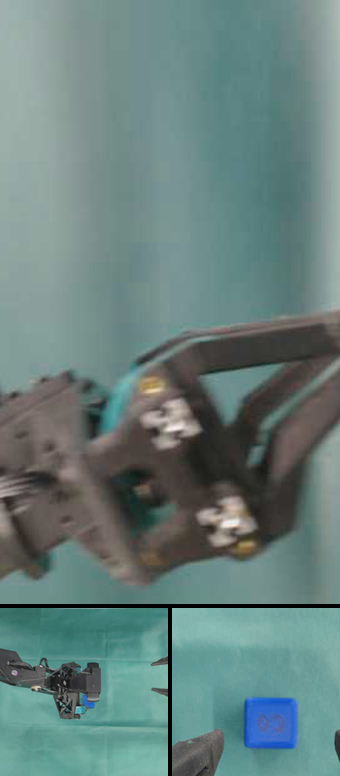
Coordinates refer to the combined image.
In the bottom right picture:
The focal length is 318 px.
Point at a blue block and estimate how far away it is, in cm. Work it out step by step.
Pixel: (270, 722)
Endpoints: (244, 722), (297, 722)
Span in the image = 297 − 244 = 53 px
Real span ≈ 4.0 cm
Depth = focal length × real span ÷ span in the image = 318 × 4.0 ÷ 53 = 24.0 cm
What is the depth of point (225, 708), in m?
0.28
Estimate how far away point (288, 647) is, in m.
0.28
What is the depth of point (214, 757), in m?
0.15
